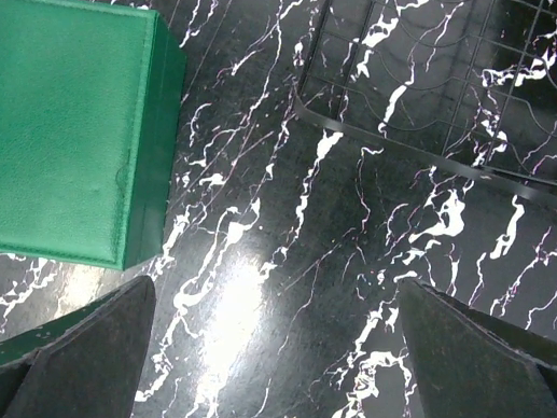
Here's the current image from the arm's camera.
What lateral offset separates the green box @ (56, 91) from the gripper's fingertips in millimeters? left: 143 millimeters
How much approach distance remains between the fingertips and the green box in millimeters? roughly 164 millimeters
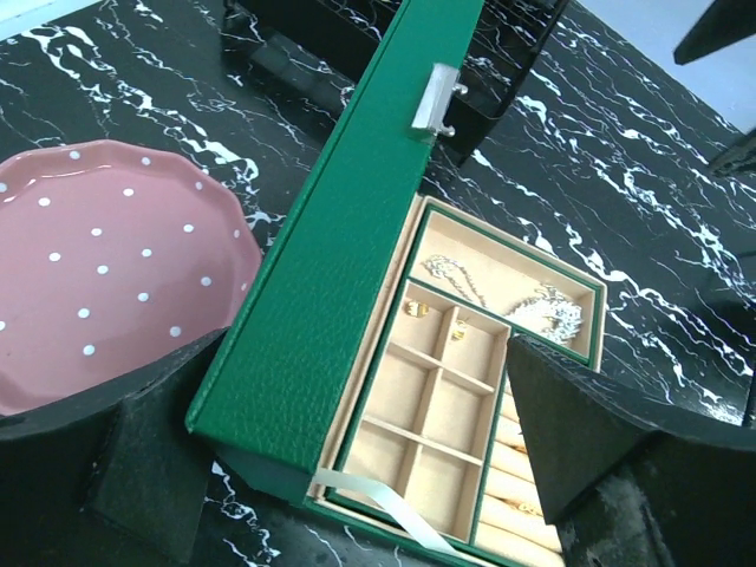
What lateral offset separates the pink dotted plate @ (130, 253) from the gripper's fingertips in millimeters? left: 170 millimeters
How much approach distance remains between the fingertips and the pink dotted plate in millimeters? roughly 139 millimeters
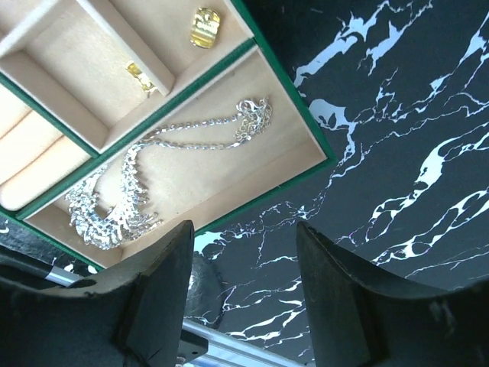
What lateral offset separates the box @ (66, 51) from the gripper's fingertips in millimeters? left: 74 millimeters
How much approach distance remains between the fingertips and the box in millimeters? roughly 42 millimeters
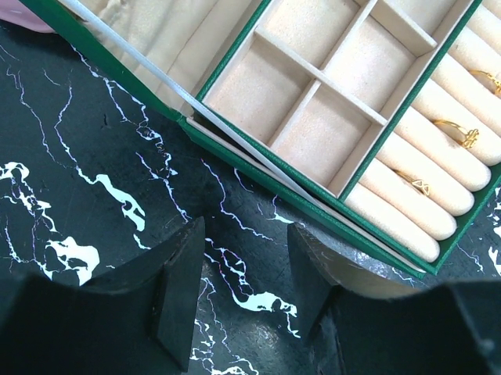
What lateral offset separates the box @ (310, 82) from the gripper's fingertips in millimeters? right: 32 millimeters
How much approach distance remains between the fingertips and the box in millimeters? roughly 62 millimeters
